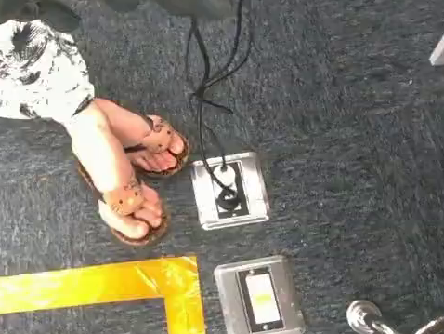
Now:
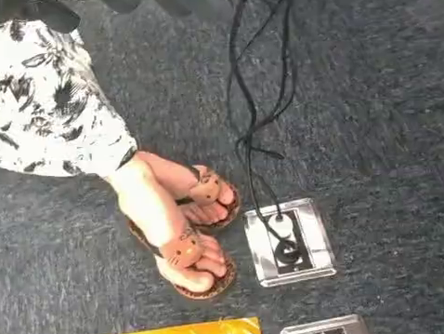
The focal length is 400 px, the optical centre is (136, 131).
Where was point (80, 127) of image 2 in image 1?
[37, 72]
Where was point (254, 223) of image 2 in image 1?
[201, 172]
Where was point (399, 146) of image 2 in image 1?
[337, 109]
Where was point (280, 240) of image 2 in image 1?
[223, 188]
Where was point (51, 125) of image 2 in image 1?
[8, 67]
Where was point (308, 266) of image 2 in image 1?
[245, 213]
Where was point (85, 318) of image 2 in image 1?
[37, 253]
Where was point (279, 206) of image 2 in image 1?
[224, 157]
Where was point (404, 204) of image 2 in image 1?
[334, 161]
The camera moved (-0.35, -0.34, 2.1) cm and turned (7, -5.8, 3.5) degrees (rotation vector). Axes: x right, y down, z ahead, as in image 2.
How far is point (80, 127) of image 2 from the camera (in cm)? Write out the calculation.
Same point in image 1: (37, 72)
Lens distortion: small
Without the rotation = (37, 72) rotated by (-7, 5.8, -3.5) degrees = (78, 127)
Shift in x = 78 - 80 = -2 px, too small to triangulate
Depth by eye ≈ 56.6 cm
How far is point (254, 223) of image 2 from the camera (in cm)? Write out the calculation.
Same point in image 1: (201, 172)
Lens distortion: small
Without the rotation = (201, 172) rotated by (-7, 5.8, -3.5) degrees = (249, 218)
Shift in x = 249 - 254 = -5 px, too small to triangulate
Depth by eye ≈ 66.9 cm
